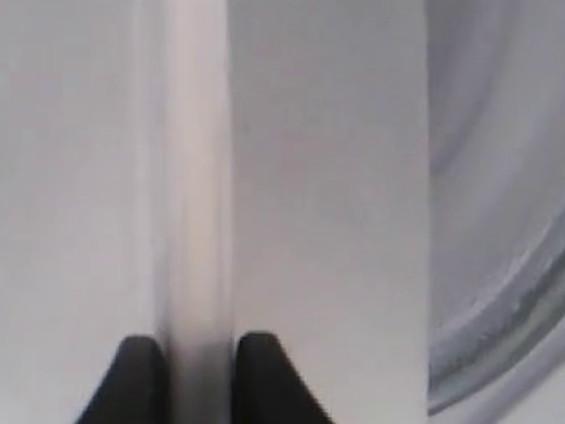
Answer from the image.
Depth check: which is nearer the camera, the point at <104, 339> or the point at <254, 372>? point at <254, 372>
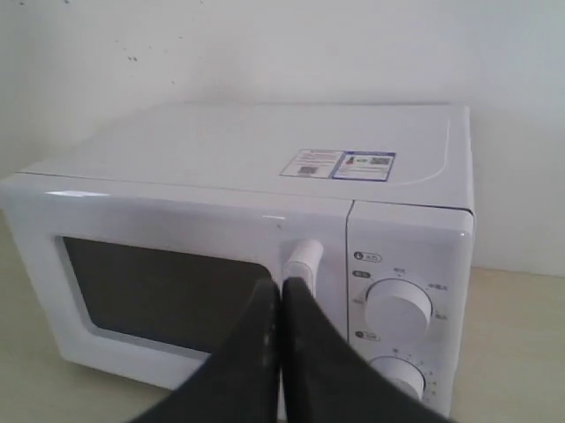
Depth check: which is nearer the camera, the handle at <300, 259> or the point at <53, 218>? handle at <300, 259>
